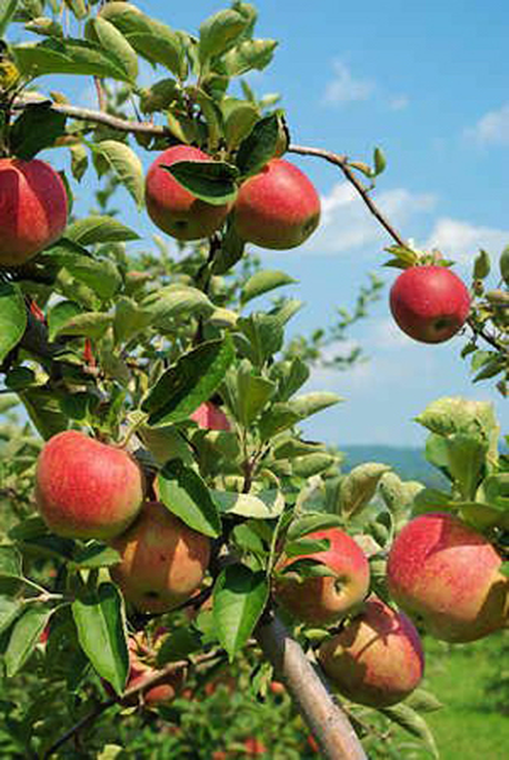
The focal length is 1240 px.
| distance camera to the yellow-green apple at <160, 560> | 822 millimetres |
| depth reading for the green leaf at <67, 60> | 770 millimetres |
| the ripe apple at <375, 657> depth estimate | 959 millimetres |
